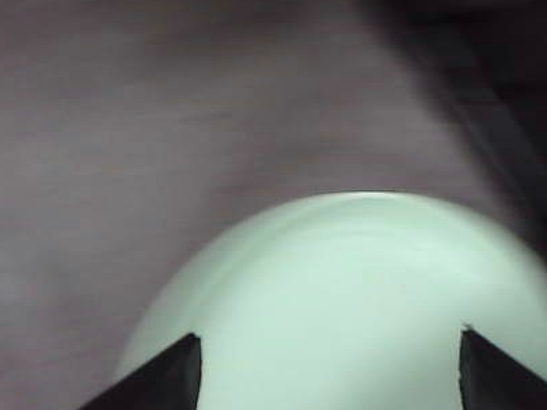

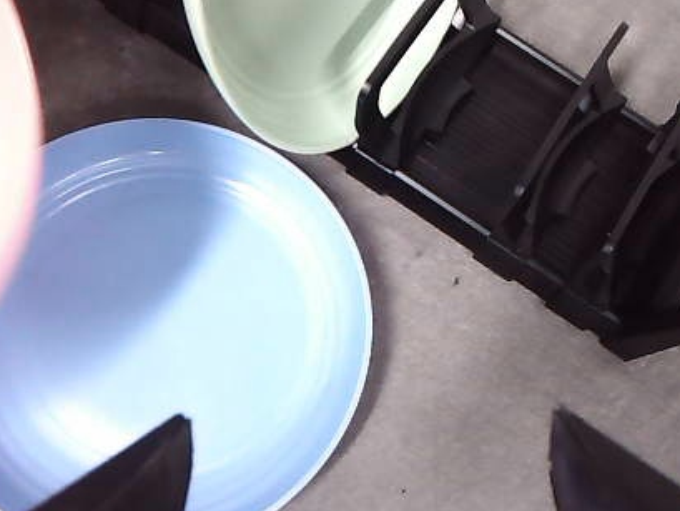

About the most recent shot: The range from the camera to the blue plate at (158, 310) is 0.368 metres.
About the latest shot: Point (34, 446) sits 0.345 metres from the camera.
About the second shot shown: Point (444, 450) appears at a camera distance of 0.362 metres.
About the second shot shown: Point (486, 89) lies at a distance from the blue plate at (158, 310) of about 0.210 metres.
